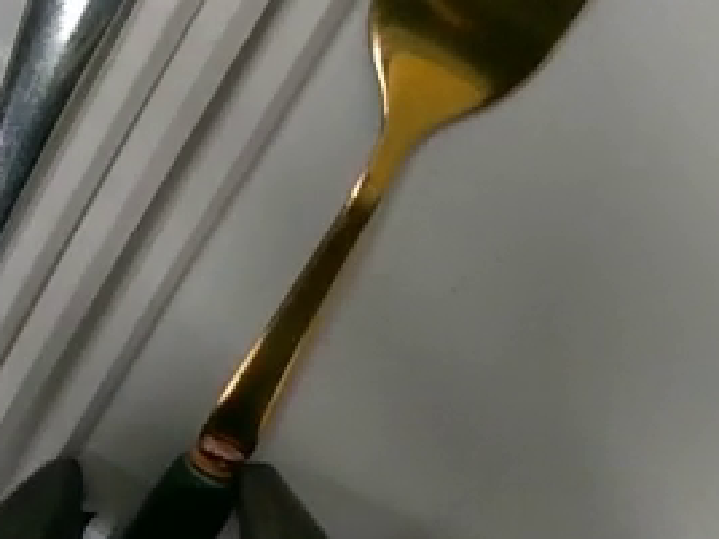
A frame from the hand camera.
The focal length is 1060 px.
Along the camera's viewing axis, pixel [693, 494] is 15.1 centimeters out.
The z-distance from the camera to pixel [248, 331] is 14.1 centimeters.
In this image, the depth of pixel [634, 226] is roughly 14.1 centimeters.
